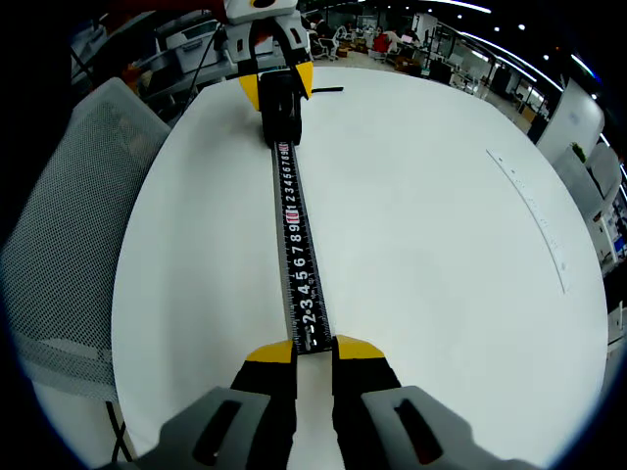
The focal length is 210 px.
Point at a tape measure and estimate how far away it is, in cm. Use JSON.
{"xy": [304, 296], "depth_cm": 13.2}
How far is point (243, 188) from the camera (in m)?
0.191
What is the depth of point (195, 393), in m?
0.100
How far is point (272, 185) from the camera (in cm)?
19.3
